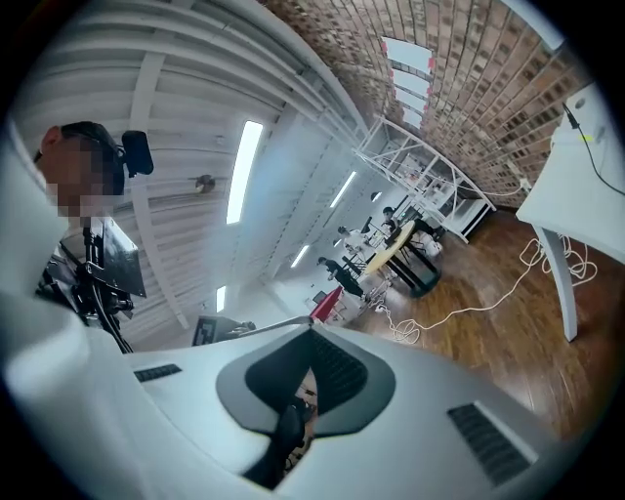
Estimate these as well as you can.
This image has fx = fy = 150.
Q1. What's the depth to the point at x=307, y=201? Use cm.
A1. 390 centimeters.

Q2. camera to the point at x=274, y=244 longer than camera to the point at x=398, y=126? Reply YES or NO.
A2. YES.

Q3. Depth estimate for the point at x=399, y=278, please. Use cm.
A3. 253 centimeters.

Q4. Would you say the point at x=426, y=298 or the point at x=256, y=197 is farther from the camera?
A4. The point at x=256, y=197.

